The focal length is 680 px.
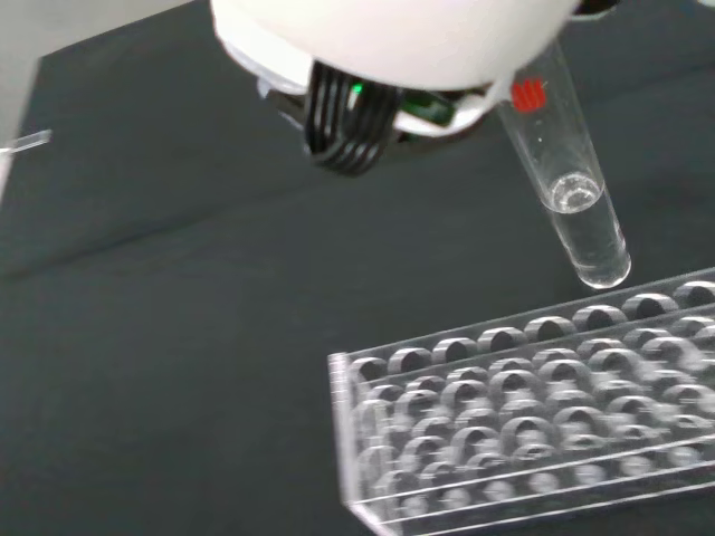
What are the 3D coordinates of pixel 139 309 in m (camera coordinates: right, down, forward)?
(-0.170, 0.031, 0.526)

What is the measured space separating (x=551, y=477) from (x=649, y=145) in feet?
0.79

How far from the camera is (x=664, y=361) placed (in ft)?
1.21

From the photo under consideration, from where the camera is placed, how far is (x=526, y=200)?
470 millimetres

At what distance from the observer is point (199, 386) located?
46.9 cm

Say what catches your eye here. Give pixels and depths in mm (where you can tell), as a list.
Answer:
- tube (564,184)
- rack (536,412): 378 mm

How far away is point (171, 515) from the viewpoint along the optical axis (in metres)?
0.42

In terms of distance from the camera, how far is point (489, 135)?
0.51 meters

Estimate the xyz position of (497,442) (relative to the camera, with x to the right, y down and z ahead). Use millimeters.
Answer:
(75, 96, 376)

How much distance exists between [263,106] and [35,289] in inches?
9.86

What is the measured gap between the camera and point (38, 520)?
1.477 feet

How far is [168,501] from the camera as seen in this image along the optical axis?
16.86 inches

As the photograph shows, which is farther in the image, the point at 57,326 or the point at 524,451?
the point at 57,326

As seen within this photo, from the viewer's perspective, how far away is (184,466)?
1.438 ft

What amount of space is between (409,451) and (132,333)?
0.24m

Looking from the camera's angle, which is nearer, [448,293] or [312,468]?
[312,468]

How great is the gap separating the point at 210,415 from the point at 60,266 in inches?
8.86

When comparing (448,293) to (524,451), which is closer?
(524,451)
